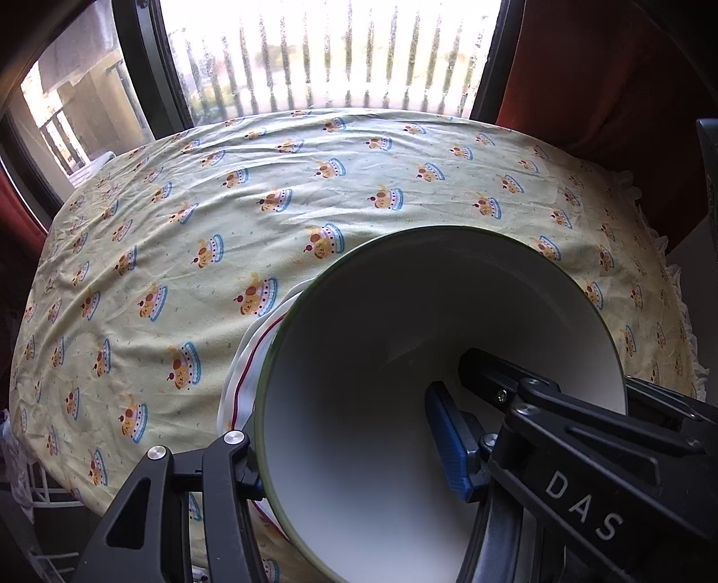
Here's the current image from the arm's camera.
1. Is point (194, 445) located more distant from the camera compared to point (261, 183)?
No
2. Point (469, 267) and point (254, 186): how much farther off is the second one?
17.5 cm
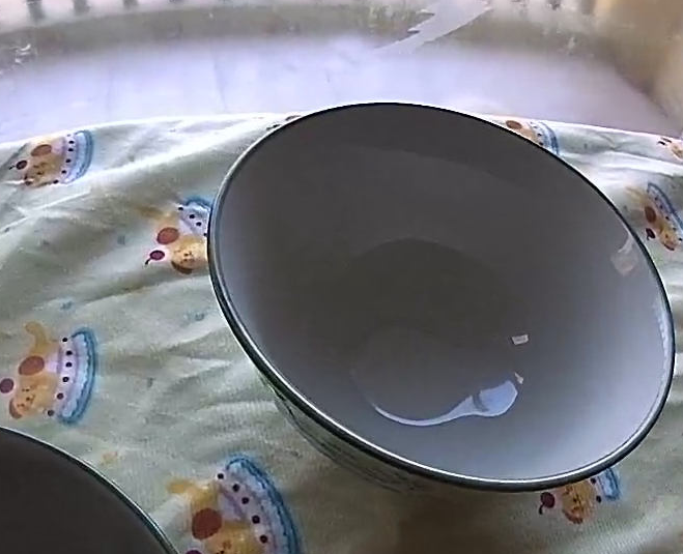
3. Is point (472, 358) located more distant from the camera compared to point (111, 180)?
No
